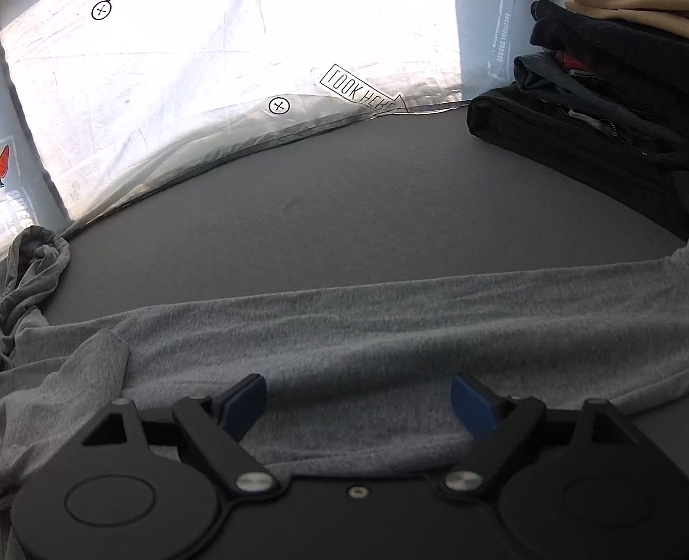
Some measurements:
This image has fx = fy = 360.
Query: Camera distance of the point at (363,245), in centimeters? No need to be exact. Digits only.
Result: 25
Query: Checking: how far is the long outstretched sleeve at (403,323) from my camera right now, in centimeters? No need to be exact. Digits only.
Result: 19
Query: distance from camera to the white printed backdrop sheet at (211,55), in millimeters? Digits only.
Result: 371
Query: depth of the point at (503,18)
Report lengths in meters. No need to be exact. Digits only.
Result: 0.40
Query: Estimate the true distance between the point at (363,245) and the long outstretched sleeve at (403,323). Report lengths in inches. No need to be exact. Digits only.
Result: 3
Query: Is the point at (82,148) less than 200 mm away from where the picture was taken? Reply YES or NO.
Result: NO
